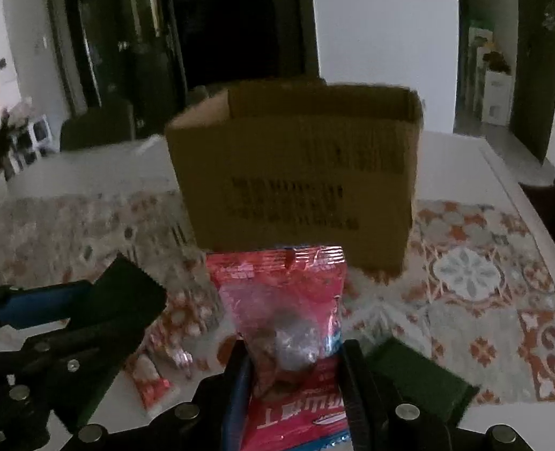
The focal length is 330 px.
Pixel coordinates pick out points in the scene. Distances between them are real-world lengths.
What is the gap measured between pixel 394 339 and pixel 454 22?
135.9 centimetres

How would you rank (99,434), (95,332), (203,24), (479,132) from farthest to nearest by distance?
(479,132) > (203,24) > (95,332) > (99,434)

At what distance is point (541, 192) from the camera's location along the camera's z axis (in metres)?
0.464

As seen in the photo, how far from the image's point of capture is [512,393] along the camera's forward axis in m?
0.178

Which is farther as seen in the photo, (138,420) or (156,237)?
(156,237)

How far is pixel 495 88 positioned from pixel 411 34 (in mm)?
2294

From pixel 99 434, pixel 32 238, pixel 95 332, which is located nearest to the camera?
pixel 99 434

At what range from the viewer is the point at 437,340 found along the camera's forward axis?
234mm

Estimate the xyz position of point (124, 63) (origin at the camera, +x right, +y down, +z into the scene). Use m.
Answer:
(-0.890, -0.958, 1.607)

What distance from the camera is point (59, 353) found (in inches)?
3.44

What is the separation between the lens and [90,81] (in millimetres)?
1684

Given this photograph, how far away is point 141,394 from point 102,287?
0.115 meters

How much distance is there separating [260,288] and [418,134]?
18.1 cm

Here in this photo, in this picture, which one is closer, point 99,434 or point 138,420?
point 99,434

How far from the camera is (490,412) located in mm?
172

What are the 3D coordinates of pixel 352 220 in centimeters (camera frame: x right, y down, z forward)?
(6.6, -0.5, 28.6)

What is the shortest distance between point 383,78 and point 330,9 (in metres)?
0.367

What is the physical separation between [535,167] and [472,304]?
8.654ft

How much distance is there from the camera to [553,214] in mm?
458

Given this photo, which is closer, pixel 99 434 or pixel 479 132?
pixel 99 434

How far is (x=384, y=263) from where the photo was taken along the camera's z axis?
0.301 meters

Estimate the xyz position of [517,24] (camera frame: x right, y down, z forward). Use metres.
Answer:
(2.264, -2.071, 2.145)

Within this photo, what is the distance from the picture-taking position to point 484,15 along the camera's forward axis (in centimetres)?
272.8
